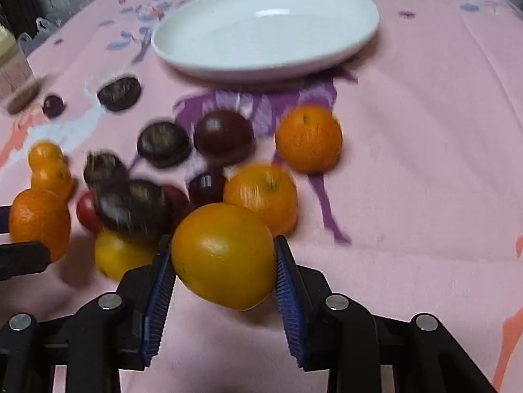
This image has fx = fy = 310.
(1) If you slide a sheet of paper down over the printed photo from its top edge, which of the red tomato @ (x=85, y=208) or the smaller orange fruit @ (x=307, y=133) gets hidden first?
Solution: the smaller orange fruit
(2) To keep the smaller orange fruit @ (x=307, y=133) from colliding with the red tomato @ (x=85, y=208), which sideways direction in the image should it not be moved, right or left?
Solution: left
(3) If x-coordinates increased from the right edge toward the left edge, would the smaller orange fruit @ (x=307, y=133) have a higher x-coordinate than the red tomato @ (x=85, y=208)?
Solution: no
